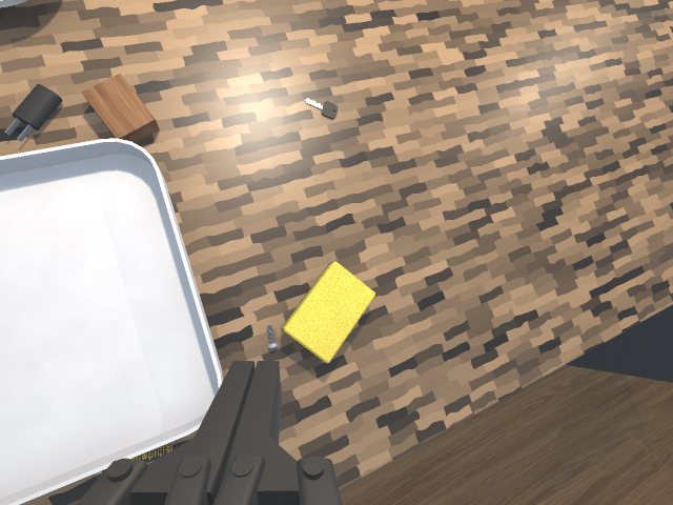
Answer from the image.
what depth is the sponge at (328, 311) at
(in centimetres)
41.9
Pick the nearer of the key at (325, 108) and the tray at (94, 317).
tray
Depth to the bolt at (271, 337), please. (in centimetres)
42.1
For this image, determine the depth of the charger at (35, 110). (in centimetres)
38.2
Who's farther from the camera here, the surface at (65, 490) or the surface at (517, 462)?
surface at (517, 462)
how far apart the sponge at (328, 311) and the key at (325, 108)
(in centimetres)
26.6
distance from camera to the surface at (218, 224), in centimetres?
43.1
